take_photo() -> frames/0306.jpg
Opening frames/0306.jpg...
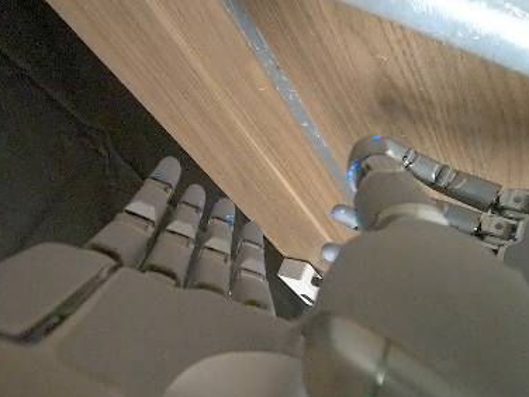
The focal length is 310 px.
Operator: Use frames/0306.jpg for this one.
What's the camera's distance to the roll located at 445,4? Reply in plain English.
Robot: Roughly 0.187m from the viewpoint.
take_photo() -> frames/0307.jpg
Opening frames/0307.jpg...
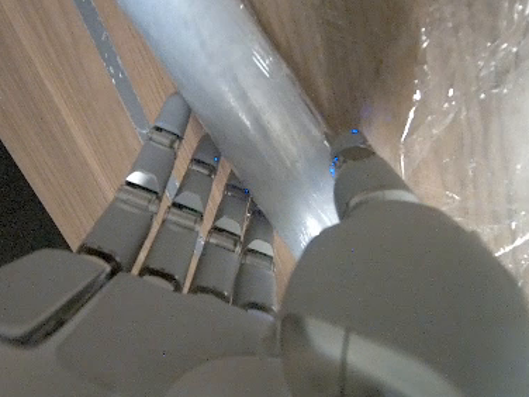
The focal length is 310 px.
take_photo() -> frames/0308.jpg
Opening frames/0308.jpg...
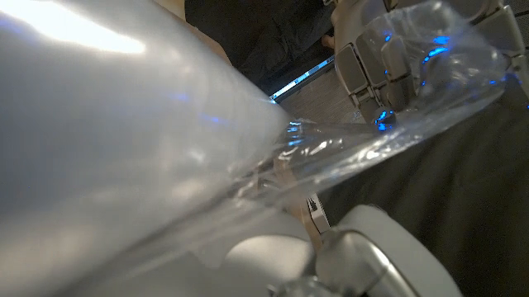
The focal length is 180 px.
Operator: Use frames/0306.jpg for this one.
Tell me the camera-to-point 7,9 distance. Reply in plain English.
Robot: 0.381m, roughly.
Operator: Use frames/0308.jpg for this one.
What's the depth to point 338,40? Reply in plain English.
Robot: 0.203m.
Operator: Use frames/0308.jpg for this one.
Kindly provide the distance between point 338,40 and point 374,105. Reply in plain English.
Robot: Roughly 0.077m in a straight line.
